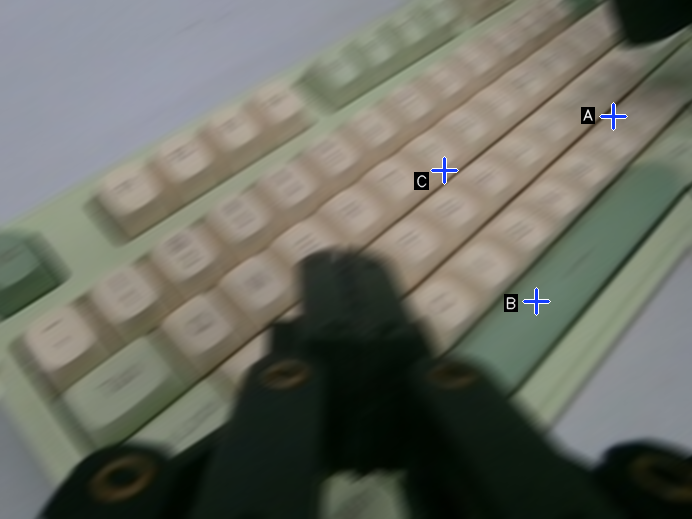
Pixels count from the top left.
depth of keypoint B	0.15 metres
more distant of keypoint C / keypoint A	Keypoint A
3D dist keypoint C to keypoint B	0.05 metres
